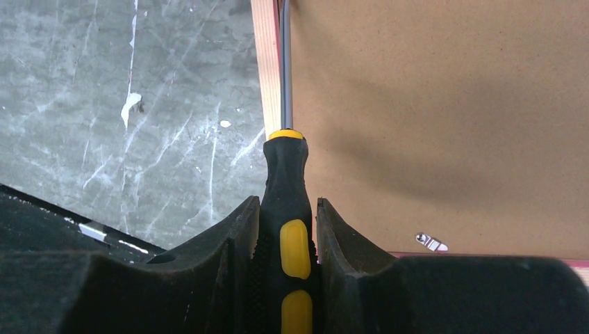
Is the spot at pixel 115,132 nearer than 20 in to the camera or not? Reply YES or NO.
YES
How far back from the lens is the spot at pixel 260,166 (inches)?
Maybe 9.2 in.
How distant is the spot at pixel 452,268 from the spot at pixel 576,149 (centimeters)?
I get 20.7 cm.
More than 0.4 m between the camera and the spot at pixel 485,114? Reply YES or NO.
NO
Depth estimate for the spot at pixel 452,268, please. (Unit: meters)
It's 0.033 m away.
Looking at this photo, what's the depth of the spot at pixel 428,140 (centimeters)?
Its depth is about 19.3 cm.
